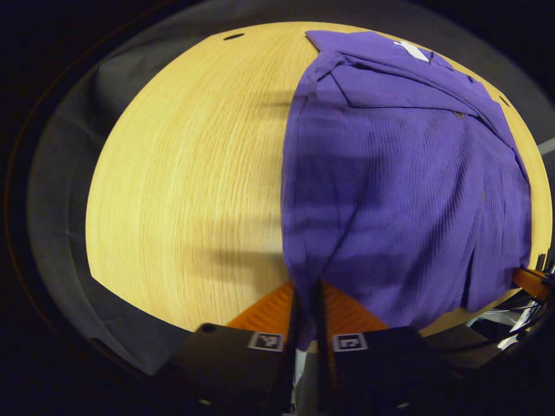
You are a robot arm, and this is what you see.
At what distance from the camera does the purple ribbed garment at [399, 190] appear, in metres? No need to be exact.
0.12 m
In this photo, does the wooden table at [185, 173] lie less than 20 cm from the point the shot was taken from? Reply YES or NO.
YES
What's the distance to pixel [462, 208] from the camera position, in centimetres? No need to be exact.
10 cm
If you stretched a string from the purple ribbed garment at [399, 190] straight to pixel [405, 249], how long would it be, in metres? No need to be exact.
0.05 m
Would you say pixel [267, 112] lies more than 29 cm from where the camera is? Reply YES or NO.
NO
